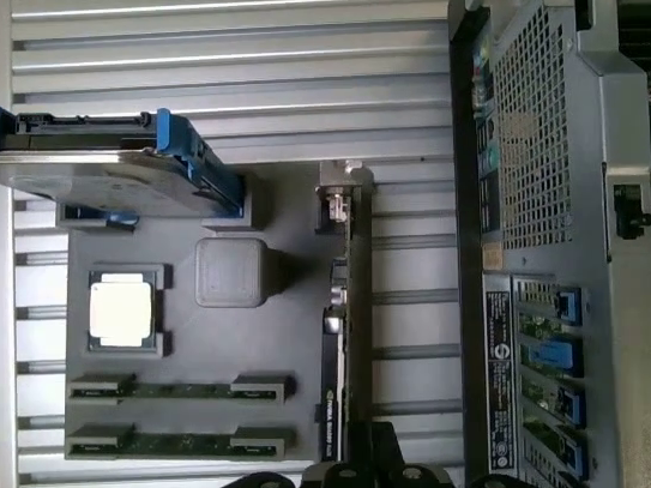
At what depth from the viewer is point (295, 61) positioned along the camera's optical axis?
345 mm

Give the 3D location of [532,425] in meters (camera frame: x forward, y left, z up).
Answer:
(0.281, -0.126, -0.110)

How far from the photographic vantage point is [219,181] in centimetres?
25.2

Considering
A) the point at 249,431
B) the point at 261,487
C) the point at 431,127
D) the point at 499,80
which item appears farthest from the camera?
the point at 431,127

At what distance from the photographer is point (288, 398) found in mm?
321

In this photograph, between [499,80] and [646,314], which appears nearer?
[646,314]

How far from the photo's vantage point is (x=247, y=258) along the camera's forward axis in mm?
191

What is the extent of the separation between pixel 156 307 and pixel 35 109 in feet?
0.58

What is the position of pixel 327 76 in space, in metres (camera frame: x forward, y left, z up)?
(0.343, -0.002, 0.121)

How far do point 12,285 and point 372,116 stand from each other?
0.29m

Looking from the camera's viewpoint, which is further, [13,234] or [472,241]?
[13,234]

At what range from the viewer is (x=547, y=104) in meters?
0.21

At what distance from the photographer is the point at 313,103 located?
34.2 cm

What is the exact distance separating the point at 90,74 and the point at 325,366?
0.28 m

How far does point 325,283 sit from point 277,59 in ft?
0.55

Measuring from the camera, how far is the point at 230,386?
1.041ft

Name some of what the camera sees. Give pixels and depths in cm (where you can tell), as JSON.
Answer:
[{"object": "grey holder", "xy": [287, 359], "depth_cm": 32.4}, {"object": "gpu", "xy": [354, 323]}, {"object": "square chip", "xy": [121, 312], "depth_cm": 31.6}, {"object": "case wall", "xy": [537, 142], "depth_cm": 22.5}]

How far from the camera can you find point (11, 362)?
0.34m
